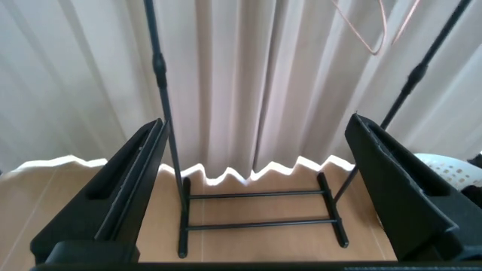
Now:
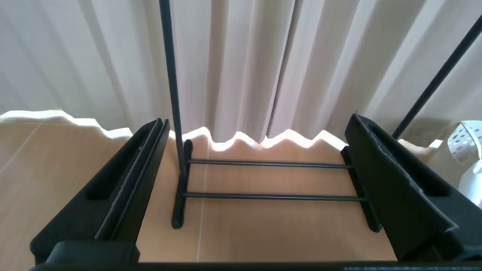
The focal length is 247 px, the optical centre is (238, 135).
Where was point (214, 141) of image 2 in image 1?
[208, 177]
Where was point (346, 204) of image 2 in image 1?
[320, 226]
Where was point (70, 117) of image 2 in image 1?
[82, 161]
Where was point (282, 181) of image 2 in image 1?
[268, 210]
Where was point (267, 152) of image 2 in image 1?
[255, 184]
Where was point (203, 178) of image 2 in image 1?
[201, 212]
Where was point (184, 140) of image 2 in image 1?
[182, 176]
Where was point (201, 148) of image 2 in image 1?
[197, 185]
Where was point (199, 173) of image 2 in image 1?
[197, 208]
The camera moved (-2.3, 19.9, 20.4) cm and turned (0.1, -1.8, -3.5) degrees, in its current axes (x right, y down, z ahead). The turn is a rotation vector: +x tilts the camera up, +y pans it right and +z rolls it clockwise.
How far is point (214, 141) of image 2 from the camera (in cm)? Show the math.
Match in image 1: (208, 177)
Lens distortion: small
With the camera's turn undone = (208, 177) rotated by (-0.1, 1.8, 3.5) degrees = (213, 176)
Parallax in y = 176 - 141 = 35 px
Pixels from centre = 176 - 135 = 41 px
Depth = (focal length · move down - pixels from centre · move ahead) / parallax = (247 · 19.9 - 41 · 20.4) / 35 = (4915.3 - 836.4) / 35 = 4078.9 / 35 = 116.5 cm
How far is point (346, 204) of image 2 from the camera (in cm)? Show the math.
Match in image 1: (320, 226)
Lens distortion: small
With the camera's turn undone = (320, 226) rotated by (-0.1, 1.8, 3.5) degrees = (323, 233)
Parallax in y = 233 - 204 = 29 px
Pixels from centre = 233 - 135 = 98 px
Depth = (focal length · move down - pixels from centre · move ahead) / parallax = (247 · 19.9 - 98 · 20.4) / 29 = (4915.3 - 1999.2) / 29 = 2916.1 / 29 = 100.6 cm
